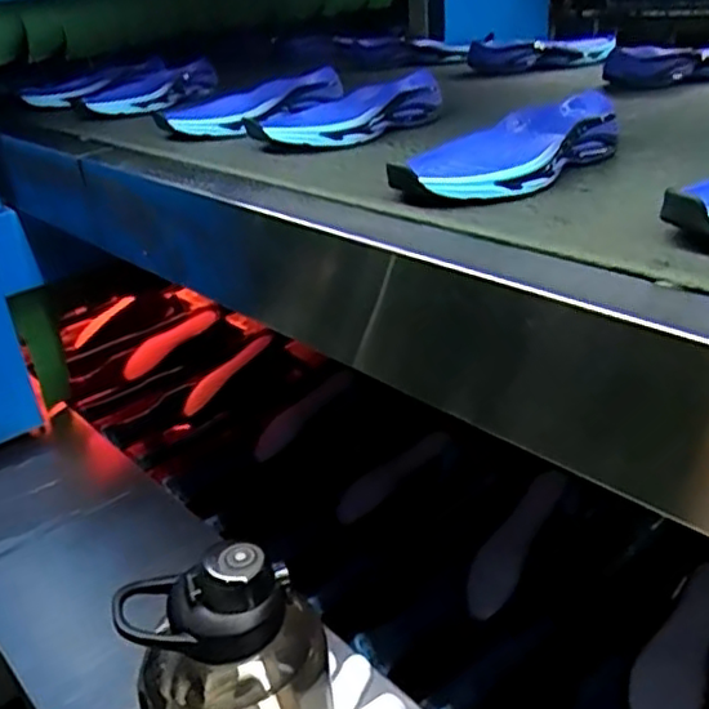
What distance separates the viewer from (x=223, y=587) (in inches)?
18.98

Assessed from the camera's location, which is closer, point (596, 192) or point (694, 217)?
point (694, 217)

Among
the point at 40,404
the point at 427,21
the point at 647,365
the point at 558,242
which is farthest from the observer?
the point at 427,21

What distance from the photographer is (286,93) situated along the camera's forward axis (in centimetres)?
81.9

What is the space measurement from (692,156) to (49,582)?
0.773m

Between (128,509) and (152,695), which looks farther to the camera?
(128,509)

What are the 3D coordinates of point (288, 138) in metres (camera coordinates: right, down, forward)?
(-0.060, -0.195, 0.674)

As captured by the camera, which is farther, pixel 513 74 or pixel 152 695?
pixel 513 74

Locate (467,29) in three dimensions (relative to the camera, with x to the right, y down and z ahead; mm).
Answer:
(215, -620, 1419)

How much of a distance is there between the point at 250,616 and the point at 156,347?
0.960 meters

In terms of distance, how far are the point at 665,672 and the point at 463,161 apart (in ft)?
1.584

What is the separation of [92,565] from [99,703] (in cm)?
21.8

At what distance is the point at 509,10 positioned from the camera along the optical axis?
142.1 cm

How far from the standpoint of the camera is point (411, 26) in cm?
145.4

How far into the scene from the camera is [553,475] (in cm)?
85.6

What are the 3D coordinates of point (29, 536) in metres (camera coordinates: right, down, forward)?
(-0.376, 0.211, 0.860)

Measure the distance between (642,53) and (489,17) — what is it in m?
0.620

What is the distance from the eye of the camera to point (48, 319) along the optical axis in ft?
3.449

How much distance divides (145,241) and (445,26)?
944mm

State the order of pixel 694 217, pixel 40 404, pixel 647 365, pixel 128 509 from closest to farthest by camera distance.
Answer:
pixel 694 217, pixel 647 365, pixel 128 509, pixel 40 404

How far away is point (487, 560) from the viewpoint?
2.672 feet

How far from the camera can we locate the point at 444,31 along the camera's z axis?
1395 mm

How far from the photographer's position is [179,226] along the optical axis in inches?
25.16
